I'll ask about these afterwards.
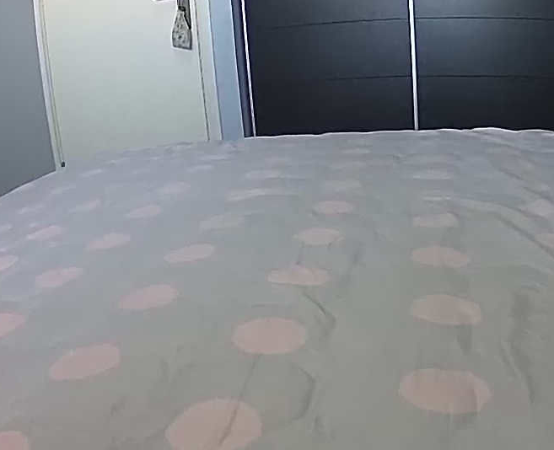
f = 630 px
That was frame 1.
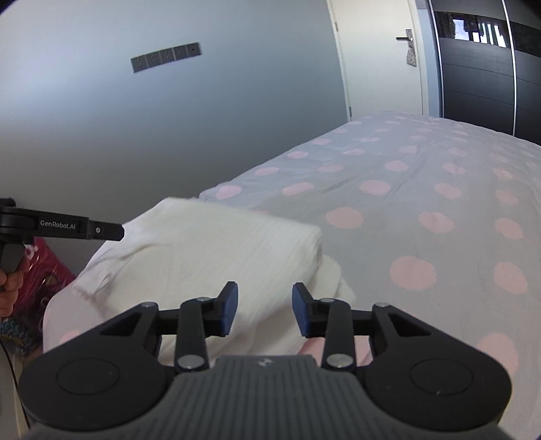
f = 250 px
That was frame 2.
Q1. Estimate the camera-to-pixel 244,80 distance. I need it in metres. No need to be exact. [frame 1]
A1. 2.6 m

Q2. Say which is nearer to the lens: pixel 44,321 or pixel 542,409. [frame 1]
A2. pixel 542,409

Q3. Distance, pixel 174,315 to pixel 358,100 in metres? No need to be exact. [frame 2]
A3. 2.6 m

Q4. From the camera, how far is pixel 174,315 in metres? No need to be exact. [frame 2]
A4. 0.1 m

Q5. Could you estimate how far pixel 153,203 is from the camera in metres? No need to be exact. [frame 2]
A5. 1.4 m

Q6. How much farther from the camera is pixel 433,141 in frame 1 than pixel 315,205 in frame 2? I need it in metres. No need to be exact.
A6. 1.0 m

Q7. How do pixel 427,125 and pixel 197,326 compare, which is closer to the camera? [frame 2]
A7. pixel 197,326

